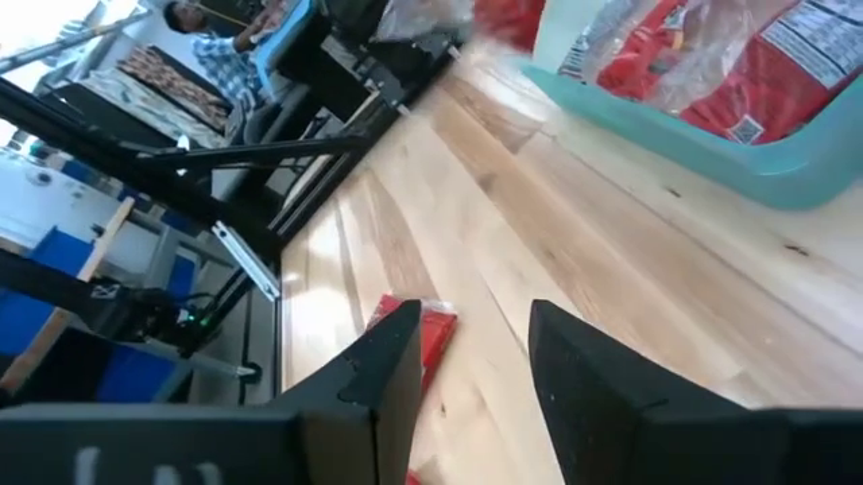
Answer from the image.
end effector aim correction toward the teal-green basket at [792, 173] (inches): 5.6 to the right / 0.8 up
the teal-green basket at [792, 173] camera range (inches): 7.4
